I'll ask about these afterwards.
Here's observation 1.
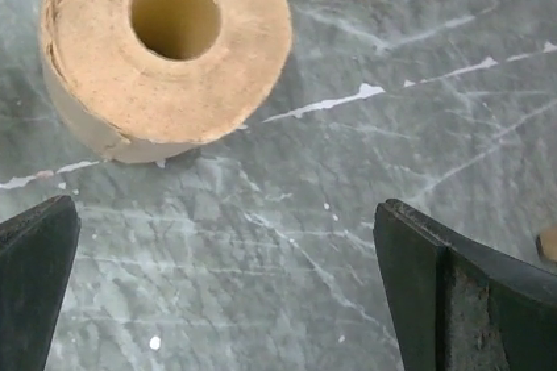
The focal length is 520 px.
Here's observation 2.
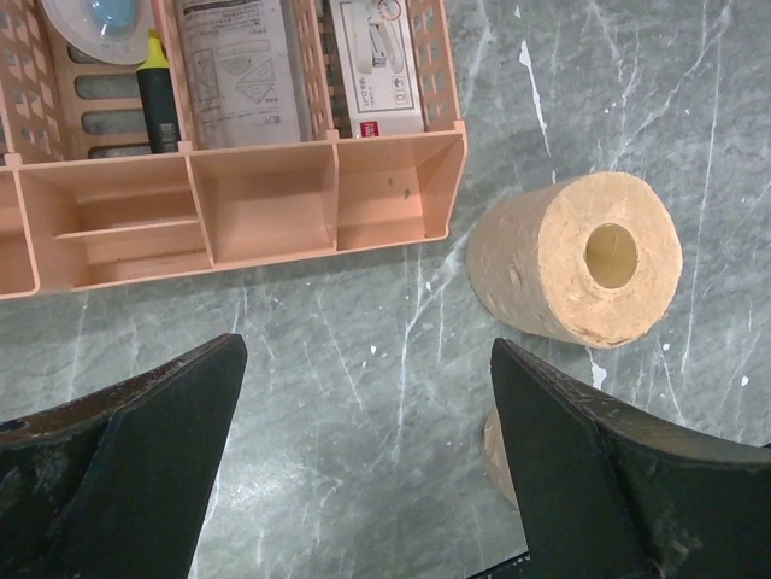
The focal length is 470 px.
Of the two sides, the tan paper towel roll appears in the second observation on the right.
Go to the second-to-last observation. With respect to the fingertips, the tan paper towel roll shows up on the left side of the frame.
